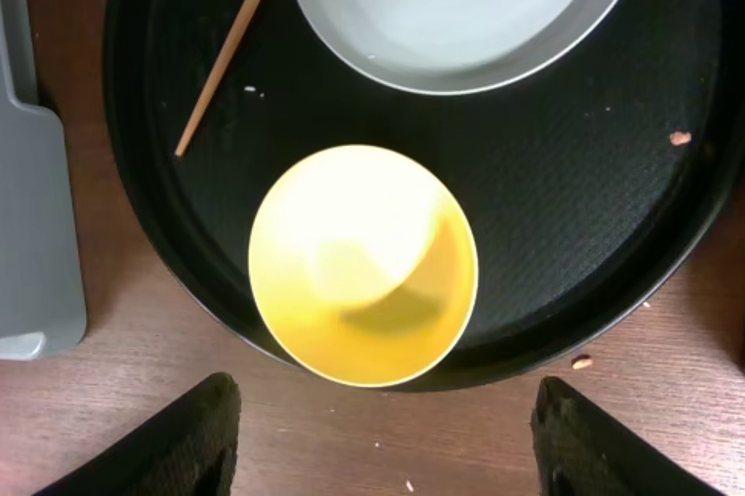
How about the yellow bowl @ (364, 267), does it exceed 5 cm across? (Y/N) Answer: Y
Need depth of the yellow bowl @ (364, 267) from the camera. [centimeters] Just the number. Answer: 28.7
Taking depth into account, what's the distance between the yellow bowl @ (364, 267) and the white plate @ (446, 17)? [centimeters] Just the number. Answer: 14.6
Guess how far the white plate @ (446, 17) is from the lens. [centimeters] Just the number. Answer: 27.2
